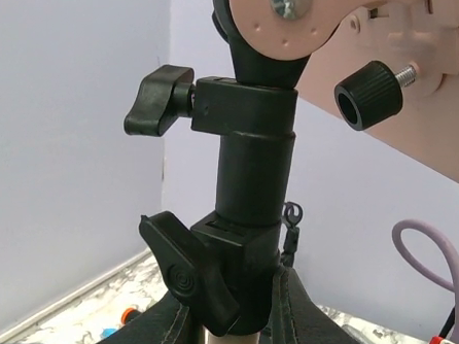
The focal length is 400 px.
- What's the actual width across the small black knob located at (367,97)? In centimeters, please. Digits only.
= 2.0
- Can you tell how far the small black knob located at (367,97) is from the camera? In centimeters, please. Digits only.
= 12.3
